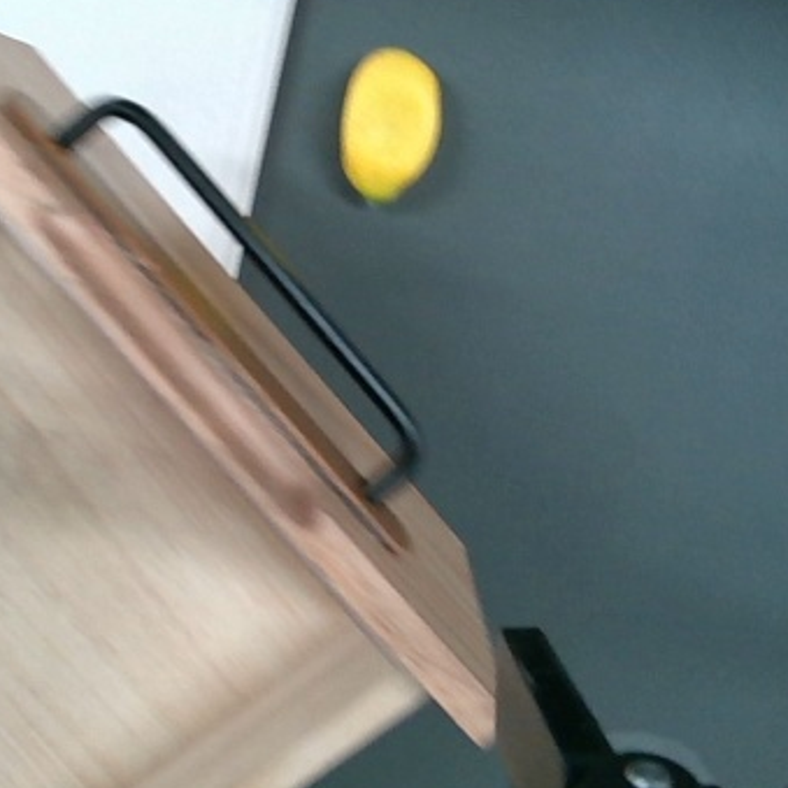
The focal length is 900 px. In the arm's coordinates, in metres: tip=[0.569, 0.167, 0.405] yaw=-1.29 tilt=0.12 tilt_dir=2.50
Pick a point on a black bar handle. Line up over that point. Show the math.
Black bar handle: at (112, 110)
Spot straight below the gripper: (292, 420)
Offset right in the picture ≈ -0.058 m
Offset up in the picture ≈ 0.099 m
Picture right, in the arm's axes = (cos(yaw), sin(yaw)) = (cos(-1.29), sin(-1.29)) = (0.277, -0.961)
Picture up, in the arm's axes = (-sin(yaw), cos(yaw)) = (0.961, 0.277)
Move = offset right * picture right + offset up * picture up = -0.058 * (0.277, -0.961) + 0.099 * (0.961, 0.277) = (0.079, 0.083) m
New position = tip + move = (0.569, 0.167) + (0.079, 0.083) = (0.648, 0.250) m
Length of the move = sqrt(0.079^2 + 0.083^2) = 0.115 m
Already lined up (within 0.02 m)? 0.115 >= 0.02, so no
